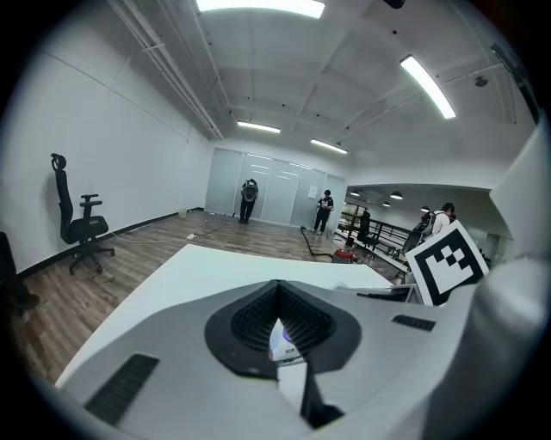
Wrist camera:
<question>From the camera, how far is point <219, 164> (metres)? Number only.</question>
<answer>4.25</answer>
<question>Give the 3D distance separating point <205, 106> and point <378, 184>. [metres] Number only.</question>
<answer>5.52</answer>
<question>Tell me the distance from the viewpoint to point <174, 211>. [metres] Number only.</question>
<answer>2.90</answer>
